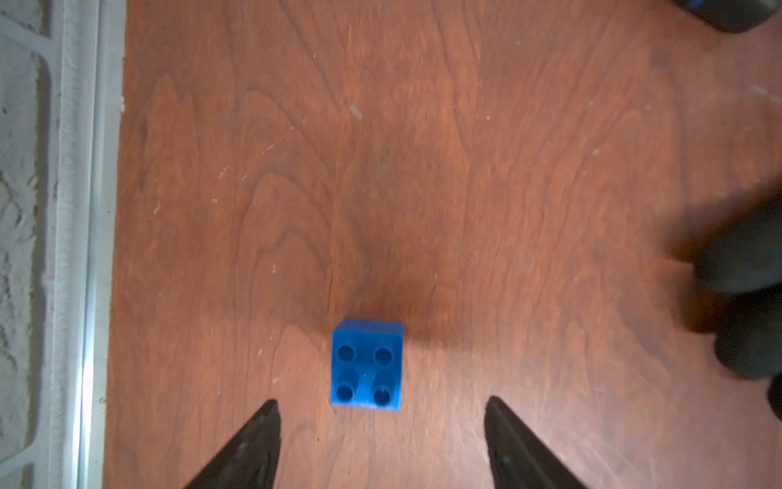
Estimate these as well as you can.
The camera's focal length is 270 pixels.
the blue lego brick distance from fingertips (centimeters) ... 2.5
